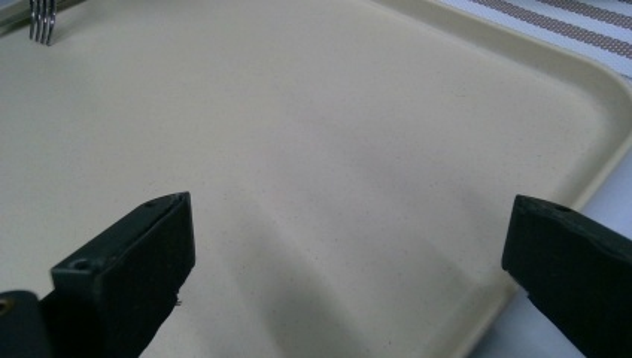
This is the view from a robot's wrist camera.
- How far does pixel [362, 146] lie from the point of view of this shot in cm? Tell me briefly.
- From the lens, pixel [362, 146] is about 14.9 cm away.
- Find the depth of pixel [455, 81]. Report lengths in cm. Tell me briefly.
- Pixel [455, 81] sits 16.2 cm from the camera.
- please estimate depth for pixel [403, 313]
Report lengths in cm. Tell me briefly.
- Looking through the camera, pixel [403, 313] is about 11.1 cm away.
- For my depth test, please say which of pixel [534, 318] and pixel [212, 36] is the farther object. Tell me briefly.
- Of the pair pixel [534, 318] and pixel [212, 36], the one farther out is pixel [212, 36].
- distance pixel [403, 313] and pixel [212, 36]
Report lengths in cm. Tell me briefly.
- Pixel [403, 313] and pixel [212, 36] sit about 19.9 cm from each other.
